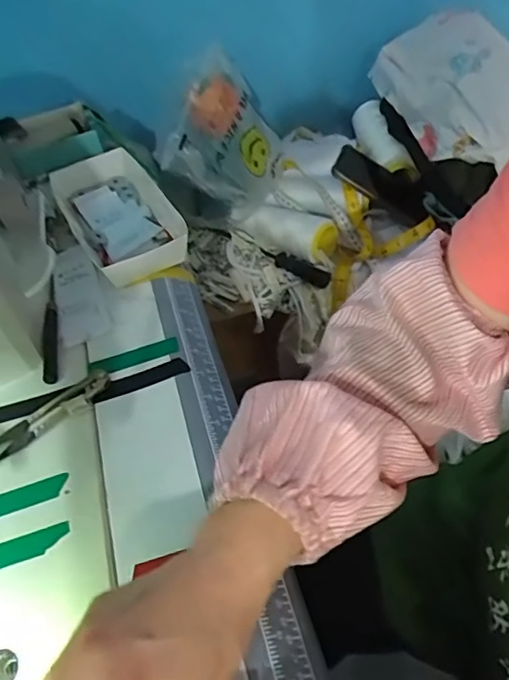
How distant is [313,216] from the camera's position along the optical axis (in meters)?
0.76

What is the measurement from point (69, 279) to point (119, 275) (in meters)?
0.06

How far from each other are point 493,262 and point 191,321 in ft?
0.90

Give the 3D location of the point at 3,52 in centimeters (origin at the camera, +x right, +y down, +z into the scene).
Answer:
(-31.8, -36.4, 68.3)

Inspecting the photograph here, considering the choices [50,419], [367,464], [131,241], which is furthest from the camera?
[131,241]

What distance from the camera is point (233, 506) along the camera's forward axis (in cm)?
30.2

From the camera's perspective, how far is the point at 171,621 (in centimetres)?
25.4

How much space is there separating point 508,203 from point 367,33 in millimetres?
1046

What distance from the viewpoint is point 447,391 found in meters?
0.34

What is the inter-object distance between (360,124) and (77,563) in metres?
0.78

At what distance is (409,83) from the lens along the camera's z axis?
788mm

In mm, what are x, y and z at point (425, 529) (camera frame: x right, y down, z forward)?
(156, 172, 490)

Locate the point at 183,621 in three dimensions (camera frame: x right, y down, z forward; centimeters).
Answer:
(-3.4, 13.3, 25.4)

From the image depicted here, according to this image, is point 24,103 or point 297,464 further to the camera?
point 24,103

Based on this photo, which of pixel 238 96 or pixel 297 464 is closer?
pixel 297 464

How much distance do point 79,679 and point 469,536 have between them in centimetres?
33.8

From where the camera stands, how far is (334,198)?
0.82m

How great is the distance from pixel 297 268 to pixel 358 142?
26.8 centimetres

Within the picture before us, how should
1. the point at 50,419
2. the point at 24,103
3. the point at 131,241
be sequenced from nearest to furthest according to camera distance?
the point at 50,419, the point at 131,241, the point at 24,103

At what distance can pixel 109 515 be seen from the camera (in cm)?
36.8

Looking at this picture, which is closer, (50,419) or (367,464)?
(367,464)

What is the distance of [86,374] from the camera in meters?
0.45

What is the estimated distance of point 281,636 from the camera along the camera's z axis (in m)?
0.31
